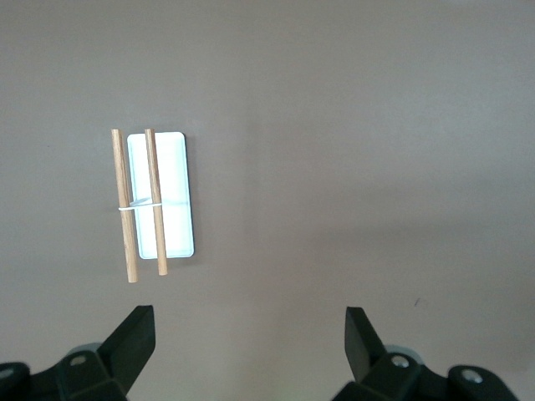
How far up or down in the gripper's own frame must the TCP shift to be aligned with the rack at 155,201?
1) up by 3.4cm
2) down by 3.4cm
1
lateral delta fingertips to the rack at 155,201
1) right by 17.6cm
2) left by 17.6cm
2
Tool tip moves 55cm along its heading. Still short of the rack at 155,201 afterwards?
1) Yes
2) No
2
